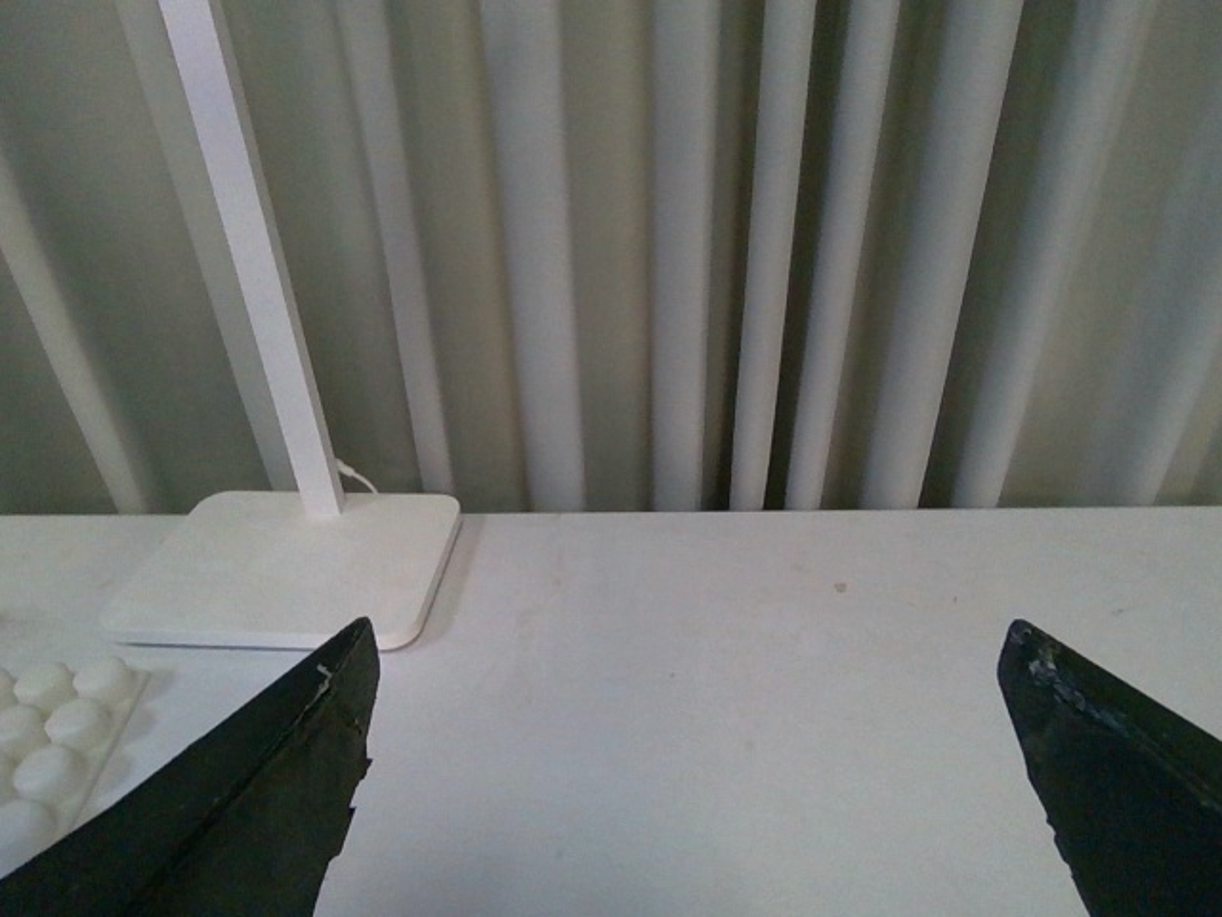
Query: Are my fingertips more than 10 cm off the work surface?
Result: Yes
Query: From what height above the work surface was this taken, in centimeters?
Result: 33
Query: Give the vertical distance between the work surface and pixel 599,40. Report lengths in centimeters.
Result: 32
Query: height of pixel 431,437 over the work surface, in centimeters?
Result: 4
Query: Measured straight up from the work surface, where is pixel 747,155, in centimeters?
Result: 25
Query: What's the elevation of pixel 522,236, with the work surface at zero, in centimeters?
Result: 20
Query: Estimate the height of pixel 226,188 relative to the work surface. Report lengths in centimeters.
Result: 25
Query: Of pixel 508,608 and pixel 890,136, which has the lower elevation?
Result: pixel 508,608
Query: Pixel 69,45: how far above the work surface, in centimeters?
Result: 33
